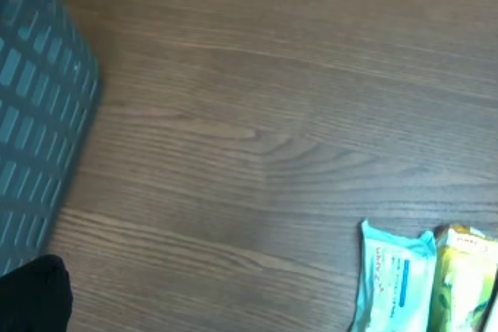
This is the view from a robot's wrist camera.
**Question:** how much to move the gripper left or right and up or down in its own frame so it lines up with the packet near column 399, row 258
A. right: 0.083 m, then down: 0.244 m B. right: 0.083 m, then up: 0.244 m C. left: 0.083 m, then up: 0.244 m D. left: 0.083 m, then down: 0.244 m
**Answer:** A. right: 0.083 m, then down: 0.244 m

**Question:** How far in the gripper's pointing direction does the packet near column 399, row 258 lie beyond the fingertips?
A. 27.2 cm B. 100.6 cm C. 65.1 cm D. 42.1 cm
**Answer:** A. 27.2 cm

